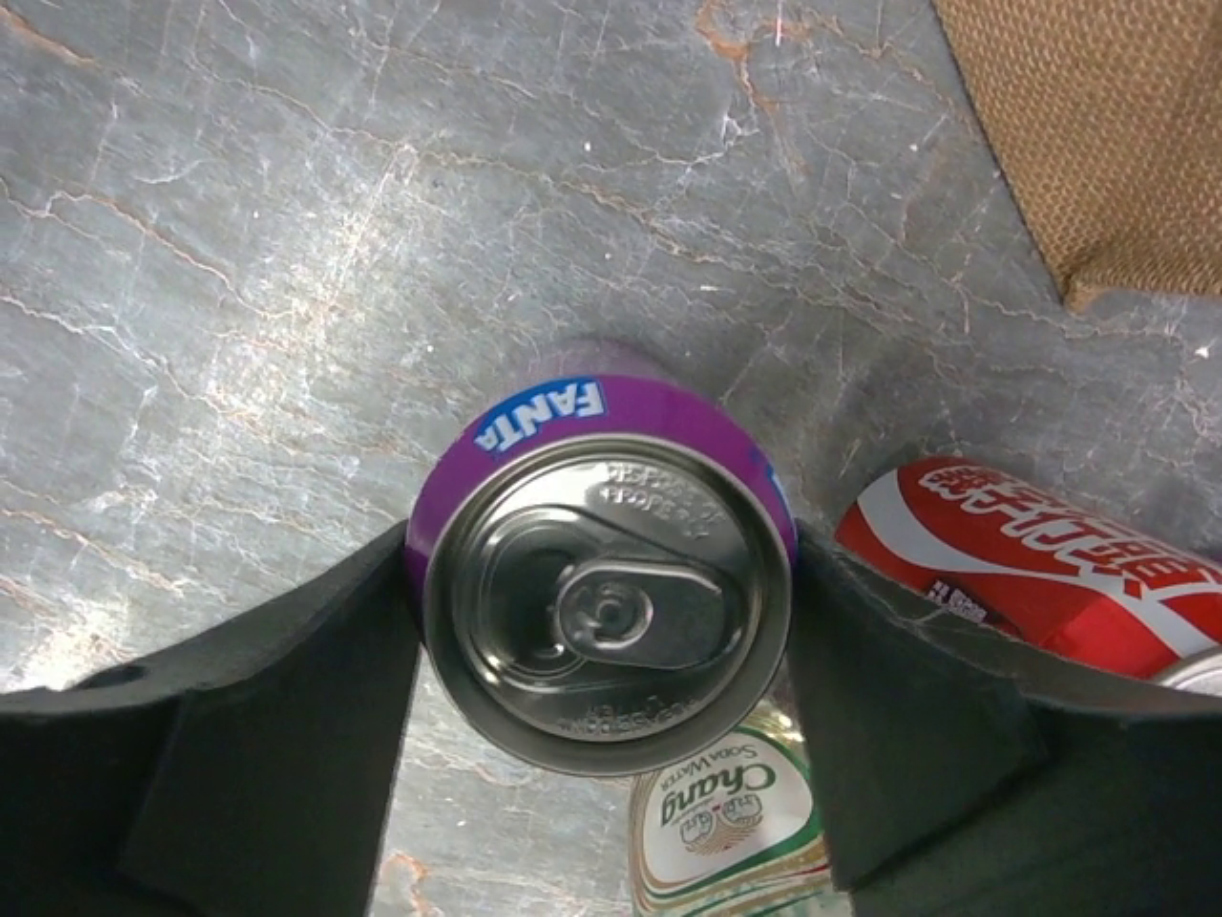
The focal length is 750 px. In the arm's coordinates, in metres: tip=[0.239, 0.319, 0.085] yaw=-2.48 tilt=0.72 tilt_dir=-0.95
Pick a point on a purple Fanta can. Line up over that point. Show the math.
Purple Fanta can: at (608, 575)
Where the gripper would land: (601, 545)
Gap right in the image ~ 0.000 m
Gap up in the image ~ 0.006 m (as if seen from straight overhead; perspective puts the point's pixel below the landing spot)
Image right, in the arm's axes = (cos(yaw), sin(yaw)) = (cos(-2.48), sin(-2.48)) = (-0.789, -0.614)
Image up, in the arm's axes = (-sin(yaw), cos(yaw)) = (0.614, -0.789)
Move = gap right * image right + gap up * image up = 0.000 * (-0.789, -0.614) + 0.006 * (0.614, -0.789) = (0.004, -0.005) m
Target = tip + move = (0.239, 0.319) + (0.004, -0.005) = (0.243, 0.314) m
Length of the move = sqrt(0.004**2 + (-0.005)**2) = 0.006 m
Lined up to begin with (within 0.02 m)? 0.006 < 0.02, so yes
